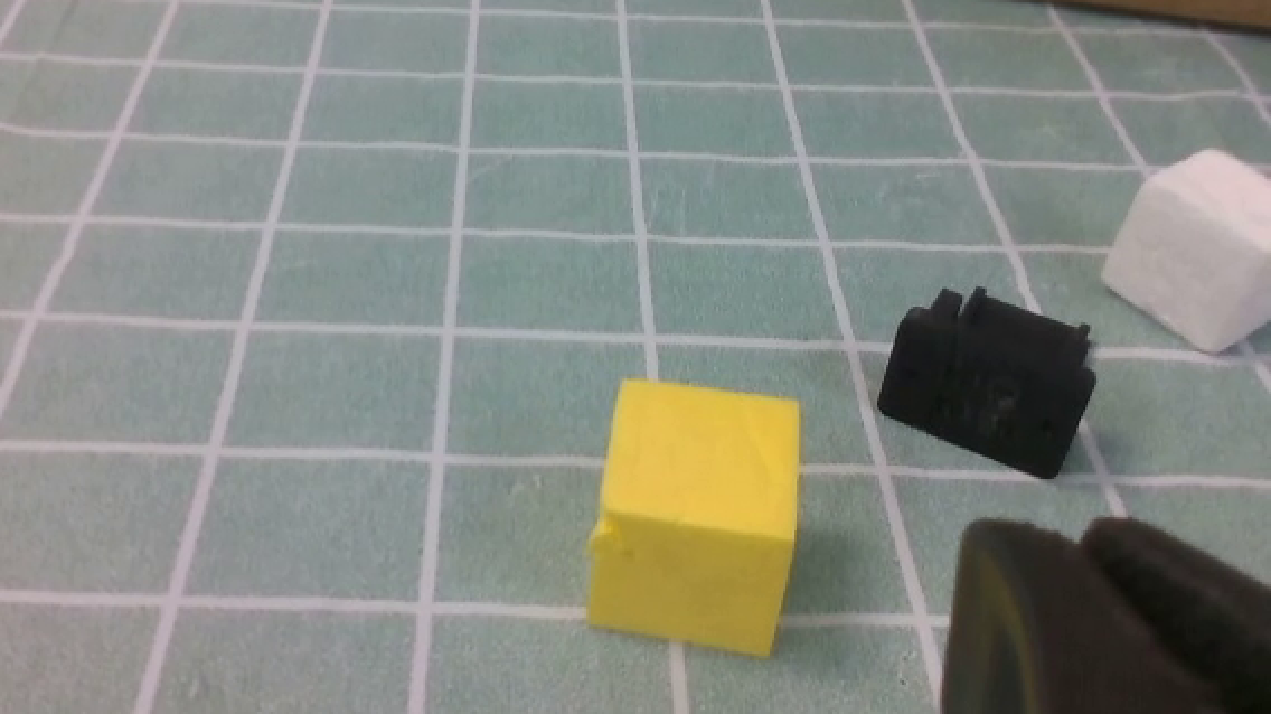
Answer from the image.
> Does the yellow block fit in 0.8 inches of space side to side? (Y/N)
N.
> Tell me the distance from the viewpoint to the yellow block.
9.4 inches.
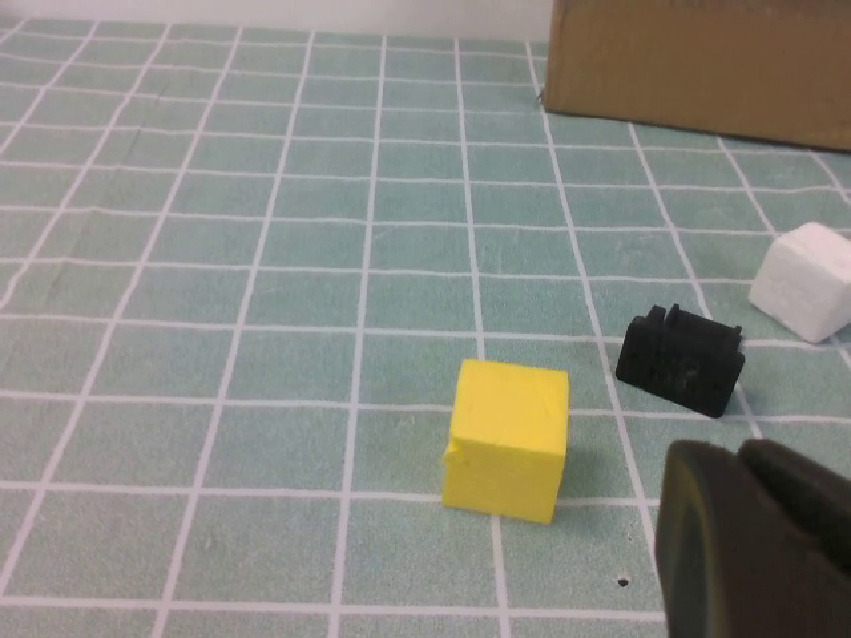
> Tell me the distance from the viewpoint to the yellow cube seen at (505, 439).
9.4 inches.
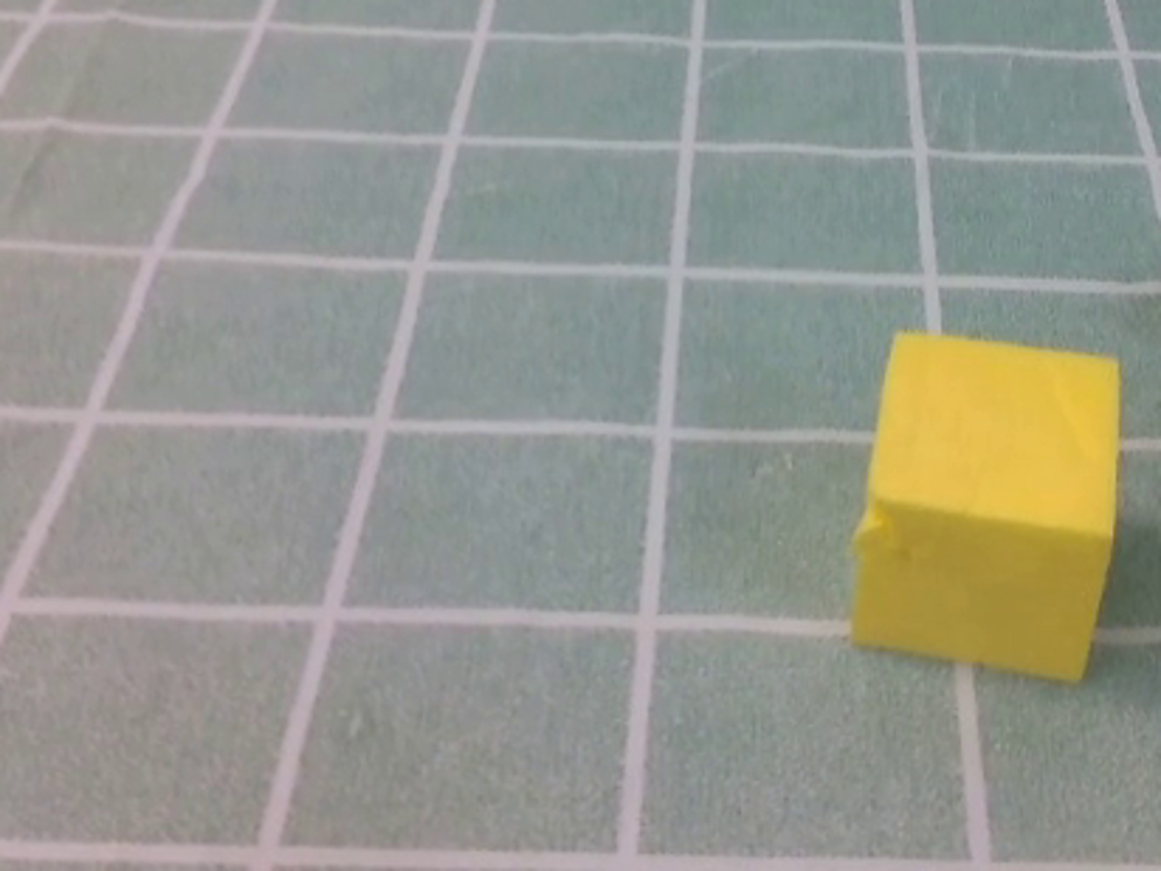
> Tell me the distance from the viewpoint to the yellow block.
9.3 inches.
